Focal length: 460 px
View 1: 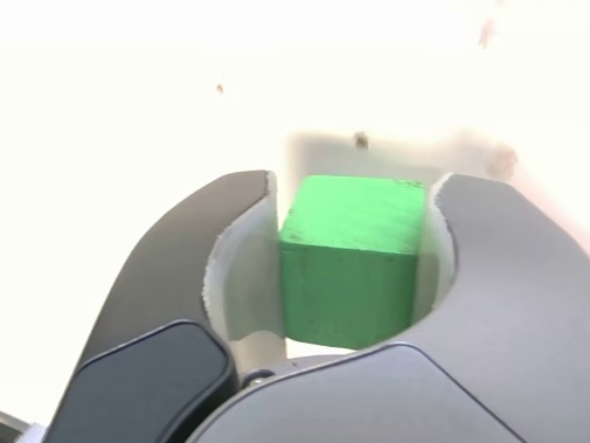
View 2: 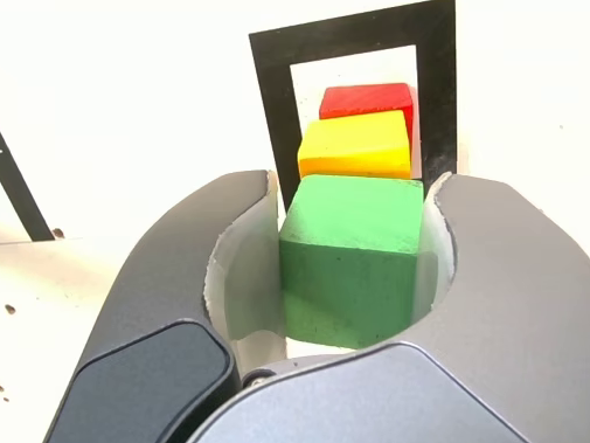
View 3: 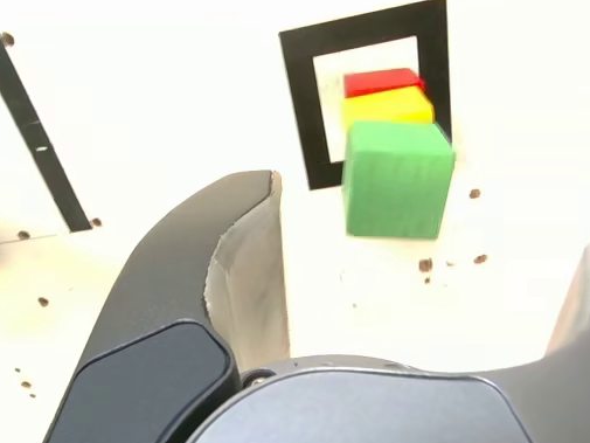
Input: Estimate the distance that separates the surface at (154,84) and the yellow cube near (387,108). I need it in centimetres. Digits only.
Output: 15.3
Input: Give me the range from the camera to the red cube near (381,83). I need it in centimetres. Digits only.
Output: 25.4
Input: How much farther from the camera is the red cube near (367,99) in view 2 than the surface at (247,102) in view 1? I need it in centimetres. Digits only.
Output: 3.4
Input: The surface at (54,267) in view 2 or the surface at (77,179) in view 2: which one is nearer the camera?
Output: surface at (77,179) in view 2
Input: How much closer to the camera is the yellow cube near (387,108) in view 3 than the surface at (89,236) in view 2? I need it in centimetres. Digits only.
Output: 8.6
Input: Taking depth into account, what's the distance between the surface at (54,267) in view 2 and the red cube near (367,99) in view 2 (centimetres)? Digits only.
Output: 25.9
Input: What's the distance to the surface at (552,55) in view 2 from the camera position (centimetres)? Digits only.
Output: 21.1
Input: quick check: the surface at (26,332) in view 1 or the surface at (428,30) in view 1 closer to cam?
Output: surface at (428,30) in view 1
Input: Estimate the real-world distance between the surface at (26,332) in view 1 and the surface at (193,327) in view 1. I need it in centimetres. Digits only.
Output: 28.8
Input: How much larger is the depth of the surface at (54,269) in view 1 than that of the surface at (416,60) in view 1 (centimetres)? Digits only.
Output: 10.7
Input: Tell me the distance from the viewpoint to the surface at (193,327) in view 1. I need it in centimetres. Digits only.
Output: 7.3
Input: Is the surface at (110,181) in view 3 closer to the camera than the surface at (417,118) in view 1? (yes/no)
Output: No
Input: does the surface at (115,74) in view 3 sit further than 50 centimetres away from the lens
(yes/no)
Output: No
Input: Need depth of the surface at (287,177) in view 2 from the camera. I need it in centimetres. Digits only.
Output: 26.3
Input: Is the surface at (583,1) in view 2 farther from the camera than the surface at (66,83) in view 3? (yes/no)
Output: No
